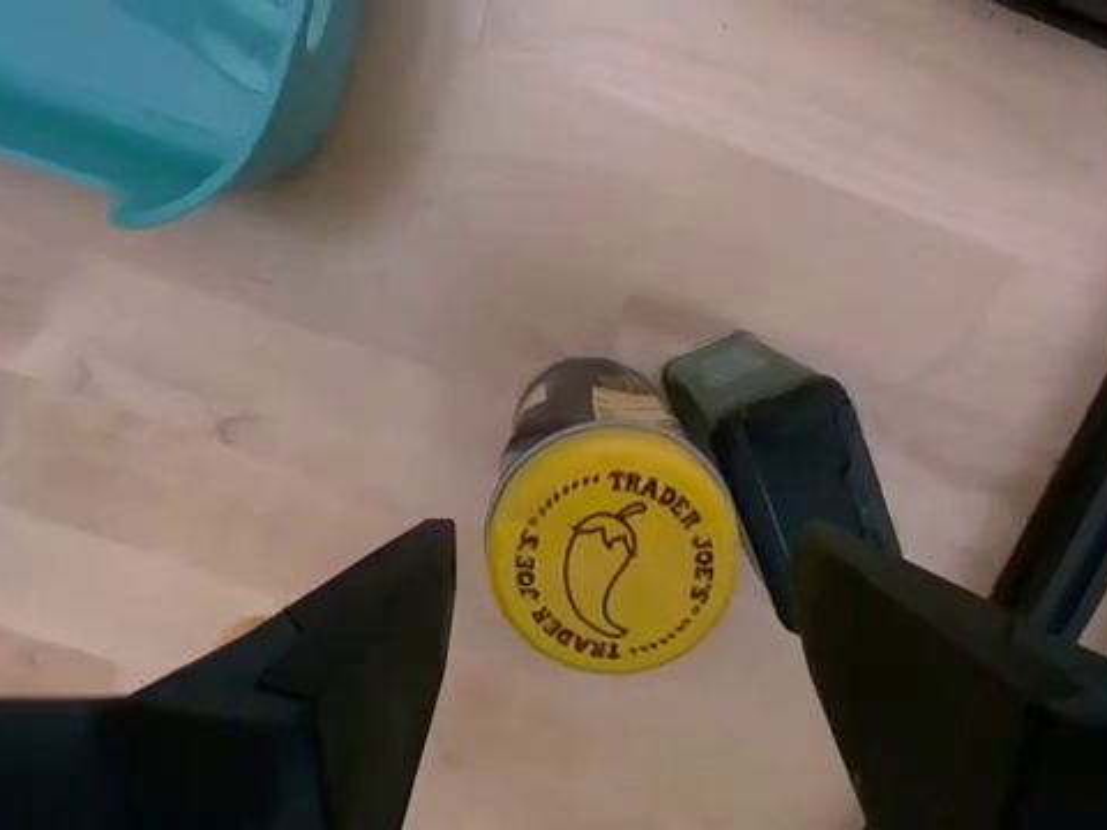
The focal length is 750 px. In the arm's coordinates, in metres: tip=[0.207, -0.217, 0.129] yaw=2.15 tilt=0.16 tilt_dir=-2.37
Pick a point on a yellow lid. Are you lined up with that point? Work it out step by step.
Yellow lid: at (614, 554)
Going straight down, the gripper lands at: (617, 491)
Offset right in the image ≈ 0.000 m
Offset up in the image ≈ -0.012 m
Image right, in the arm's axes = (cos(yaw), sin(yaw)) = (cos(2.15), sin(2.15)) = (-0.547, 0.837)
Image up, in the arm's axes = (-sin(yaw), cos(yaw)) = (-0.837, -0.547)
Move = offset right * image right + offset up * image up = 0.000 * (-0.547, 0.837) + (-0.012) * (-0.837, -0.547) = (0.010, 0.007) m
Goal = tip + move = (0.207, -0.217) + (0.010, 0.007) = (0.217, -0.210) m
Length of the move = sqrt(0.010^2 + 0.007^2) = 0.012 m
Lined up (within 0.02 m)? 0.012 < 0.02, so yes
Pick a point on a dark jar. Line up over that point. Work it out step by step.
Dark jar: at (780, 462)
Going straight down, the gripper lands at: (617, 491)
Offset right in the image ≈ 0.037 m
Offset up in the image ≈ -0.002 m
Image right, in the arm's axes = (cos(yaw), sin(yaw)) = (cos(2.15), sin(2.15)) = (-0.547, 0.837)
Image up, in the arm's axes = (-sin(yaw), cos(yaw)) = (-0.837, -0.547)
Move = offset right * image right + offset up * image up = 0.037 * (-0.547, 0.837) + (-0.002) * (-0.837, -0.547) = (-0.019, 0.032) m
Goal = tip + move = (0.207, -0.217) + (-0.019, 0.032) = (0.188, -0.185) m
Length of the move = sqrt((-0.019)^2 + 0.032^2) = 0.037 m
Lined up before the move (within 0.02 m)? 0.037 >= 0.02, so no
